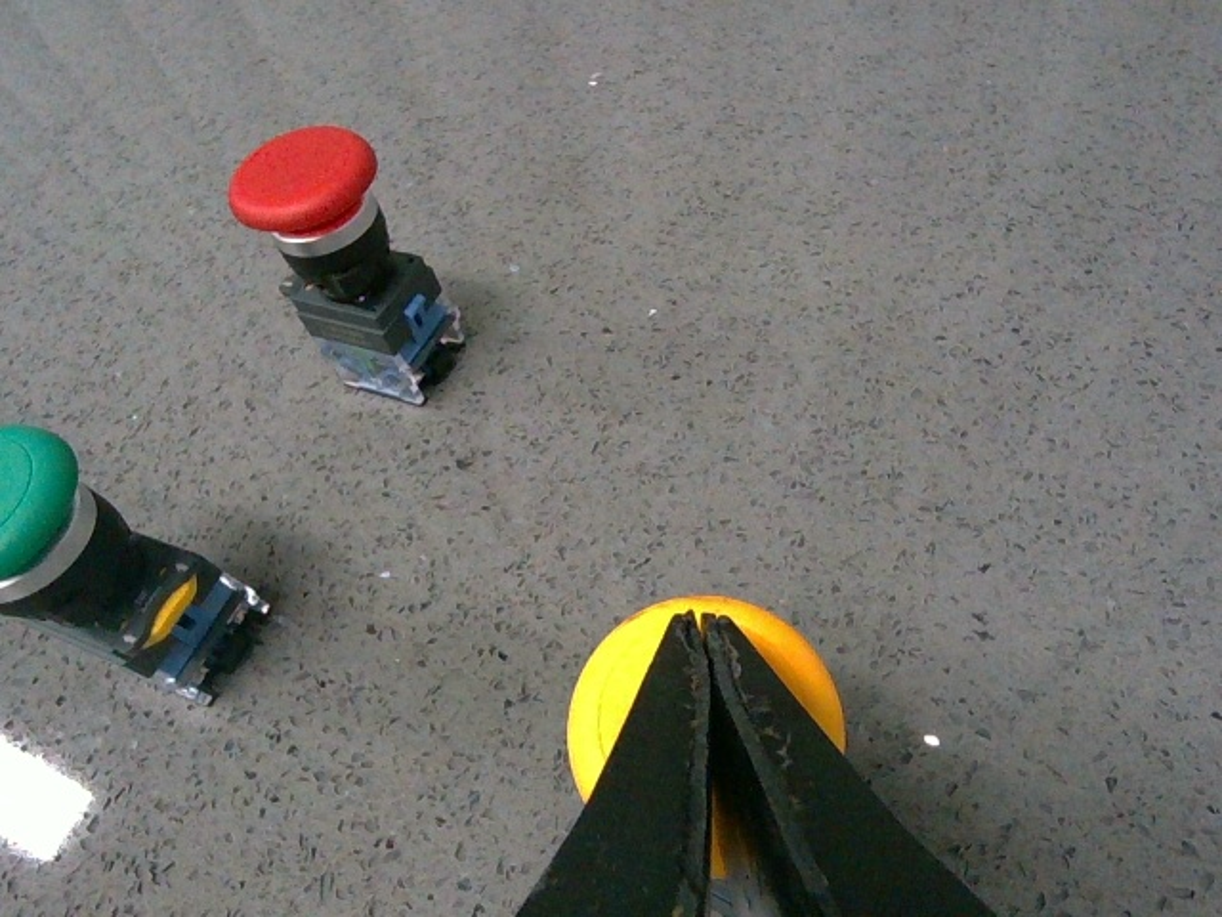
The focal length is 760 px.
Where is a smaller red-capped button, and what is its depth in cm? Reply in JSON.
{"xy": [302, 182], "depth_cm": 18.5}
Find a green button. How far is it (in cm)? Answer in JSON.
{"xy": [41, 472], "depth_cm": 14.4}
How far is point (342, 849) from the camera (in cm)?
17.3
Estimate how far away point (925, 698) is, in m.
0.179
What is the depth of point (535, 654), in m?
0.196
